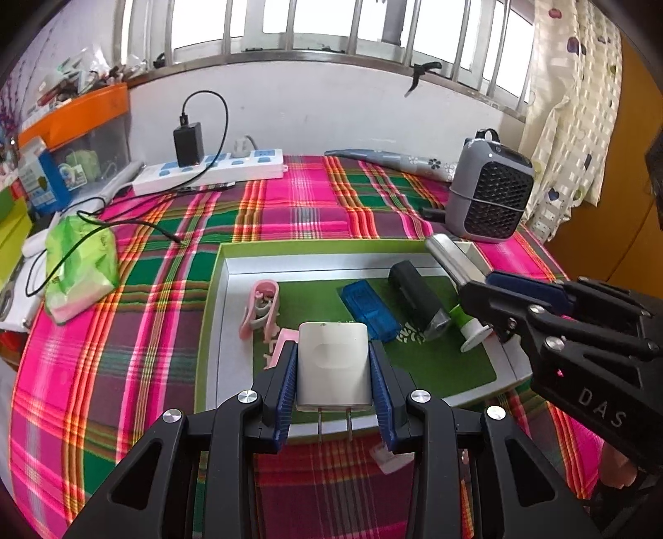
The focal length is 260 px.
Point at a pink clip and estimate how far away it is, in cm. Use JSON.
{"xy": [260, 307], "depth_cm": 18.1}
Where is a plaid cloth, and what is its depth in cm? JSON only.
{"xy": [289, 207], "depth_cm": 29.5}
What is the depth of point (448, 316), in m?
0.172
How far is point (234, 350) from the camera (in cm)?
16.6
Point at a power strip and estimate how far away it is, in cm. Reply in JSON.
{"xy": [211, 170], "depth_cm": 32.0}
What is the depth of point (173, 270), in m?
0.209
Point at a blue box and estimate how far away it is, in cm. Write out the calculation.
Position in the image: (367, 309)
Endpoints: (348, 284), (392, 340)
Apparent size = sqrt((392 - 348)**2 + (340 - 284)**2) = 71 px
Physical size ~ 5.5 cm
Depth = focal length * physical size / apparent size = 260 * 5.5 / 71 = 20.1 cm
